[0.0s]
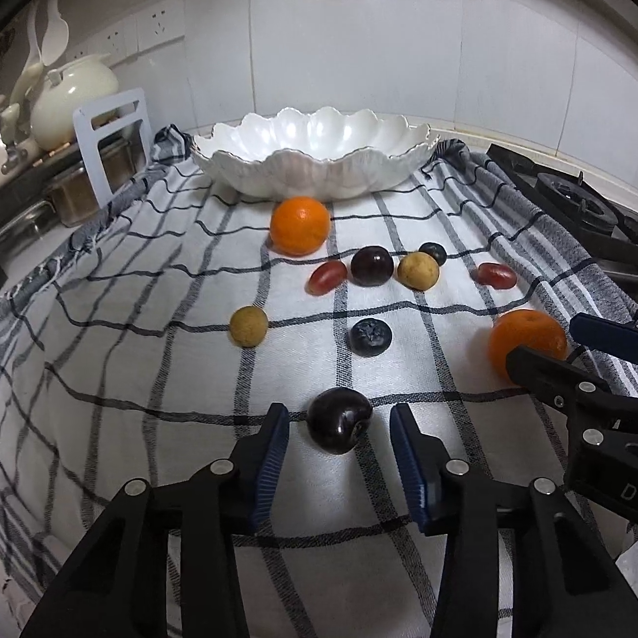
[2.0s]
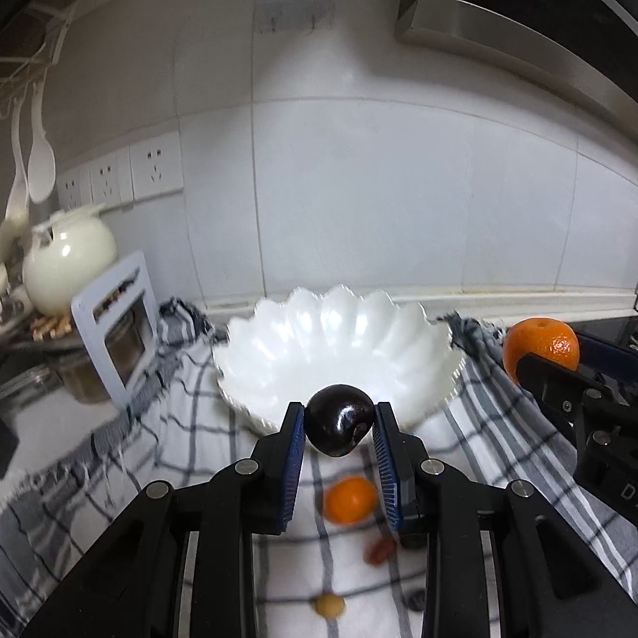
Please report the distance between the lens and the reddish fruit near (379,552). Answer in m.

0.188m.

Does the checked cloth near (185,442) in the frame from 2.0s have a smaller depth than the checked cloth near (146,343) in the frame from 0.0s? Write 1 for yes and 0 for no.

0

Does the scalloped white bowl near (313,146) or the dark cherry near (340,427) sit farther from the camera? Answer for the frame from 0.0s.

The scalloped white bowl.

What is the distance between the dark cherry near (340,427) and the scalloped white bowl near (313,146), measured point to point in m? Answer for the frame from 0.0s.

0.407m.

